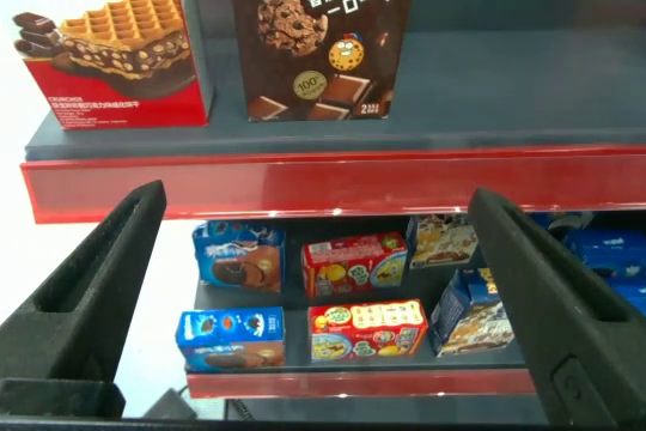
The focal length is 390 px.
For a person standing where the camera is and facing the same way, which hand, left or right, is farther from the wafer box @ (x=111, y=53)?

right

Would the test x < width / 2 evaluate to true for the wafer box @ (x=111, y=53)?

yes

